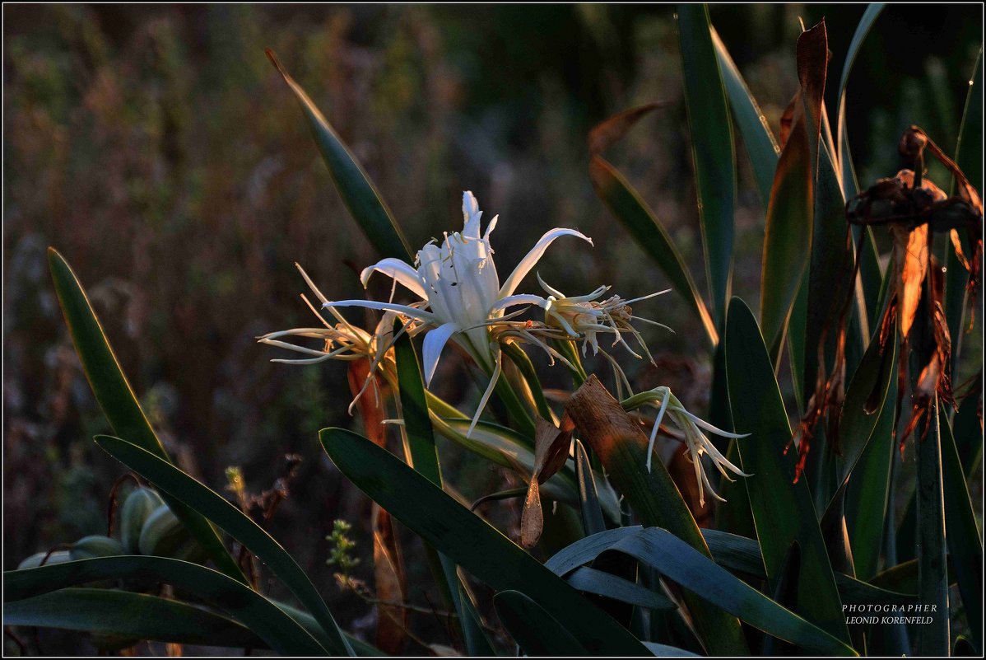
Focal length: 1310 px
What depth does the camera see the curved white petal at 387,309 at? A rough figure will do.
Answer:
Its depth is about 510 millimetres.
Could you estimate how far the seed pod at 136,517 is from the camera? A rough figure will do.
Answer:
Roughly 617 millimetres.
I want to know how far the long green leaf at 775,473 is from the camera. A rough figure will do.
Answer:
I'd estimate 503 millimetres.
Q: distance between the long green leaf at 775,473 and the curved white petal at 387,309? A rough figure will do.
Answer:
approx 162 millimetres
